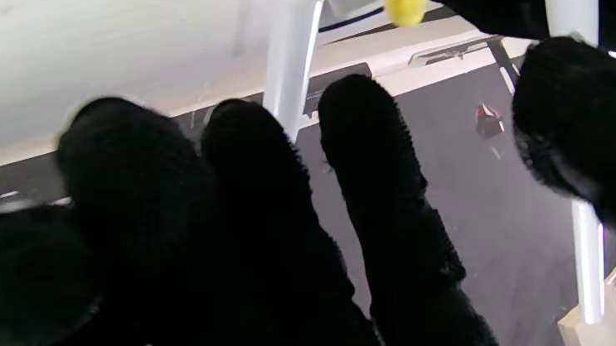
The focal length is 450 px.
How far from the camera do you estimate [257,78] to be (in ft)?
1.902

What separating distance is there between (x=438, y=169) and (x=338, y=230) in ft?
0.631

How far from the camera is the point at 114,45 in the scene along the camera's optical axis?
31.5cm

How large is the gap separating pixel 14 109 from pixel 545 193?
29.48 inches

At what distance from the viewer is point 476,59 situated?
747mm

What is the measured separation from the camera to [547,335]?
0.695m

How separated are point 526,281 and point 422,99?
1.098 feet

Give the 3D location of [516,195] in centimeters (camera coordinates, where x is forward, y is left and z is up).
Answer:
(72.4, -35.0, -3.8)

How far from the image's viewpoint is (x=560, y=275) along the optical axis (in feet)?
2.394

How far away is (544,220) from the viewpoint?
73.8 centimetres

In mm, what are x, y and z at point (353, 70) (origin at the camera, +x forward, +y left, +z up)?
(637, -67, 147)

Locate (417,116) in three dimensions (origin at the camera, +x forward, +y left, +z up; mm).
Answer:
(674, -169, 87)

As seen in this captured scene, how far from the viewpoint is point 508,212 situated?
0.710 m

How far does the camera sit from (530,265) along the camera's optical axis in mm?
707

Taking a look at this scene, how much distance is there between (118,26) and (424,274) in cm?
25.7

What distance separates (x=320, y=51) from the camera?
0.617 meters

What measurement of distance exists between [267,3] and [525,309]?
609 mm

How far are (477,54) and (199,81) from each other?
1.611 feet
